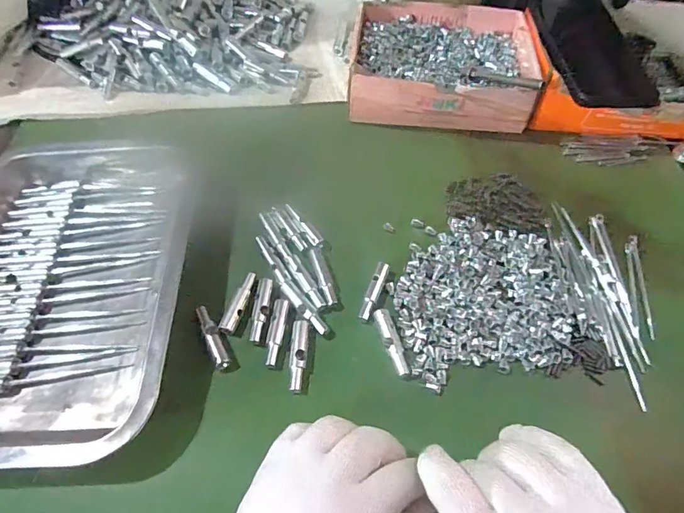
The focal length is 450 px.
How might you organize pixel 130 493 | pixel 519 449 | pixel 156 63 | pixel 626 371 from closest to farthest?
pixel 519 449 < pixel 130 493 < pixel 626 371 < pixel 156 63

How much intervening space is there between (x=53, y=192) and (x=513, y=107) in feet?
1.384

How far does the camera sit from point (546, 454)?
8.56 inches

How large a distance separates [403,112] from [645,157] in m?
0.233

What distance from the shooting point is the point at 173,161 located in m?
0.401

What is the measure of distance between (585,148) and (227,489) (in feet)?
1.399

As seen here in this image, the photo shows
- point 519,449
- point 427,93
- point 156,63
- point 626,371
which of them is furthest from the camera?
point 156,63

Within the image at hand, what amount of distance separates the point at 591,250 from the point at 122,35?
51.9cm

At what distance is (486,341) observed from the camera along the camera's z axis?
328 millimetres

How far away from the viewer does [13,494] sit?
11.08 inches

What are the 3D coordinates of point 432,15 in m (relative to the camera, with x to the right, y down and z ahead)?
(0.099, -0.266, 0.492)

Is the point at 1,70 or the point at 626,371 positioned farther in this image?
the point at 1,70

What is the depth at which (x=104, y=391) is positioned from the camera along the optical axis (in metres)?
0.306

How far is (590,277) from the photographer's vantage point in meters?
0.353

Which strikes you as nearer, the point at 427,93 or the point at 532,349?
the point at 532,349

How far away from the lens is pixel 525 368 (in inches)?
12.49

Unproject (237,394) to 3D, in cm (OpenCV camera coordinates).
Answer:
(-7.3, 9.7, 31.3)

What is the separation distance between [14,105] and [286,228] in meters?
0.340

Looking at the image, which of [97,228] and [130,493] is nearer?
[130,493]

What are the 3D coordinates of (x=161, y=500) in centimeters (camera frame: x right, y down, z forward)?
(-11.1, 15.0, 27.4)

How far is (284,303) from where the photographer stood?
0.339 meters

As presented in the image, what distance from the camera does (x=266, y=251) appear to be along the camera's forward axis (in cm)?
36.3

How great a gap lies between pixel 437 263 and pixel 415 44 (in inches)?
10.46
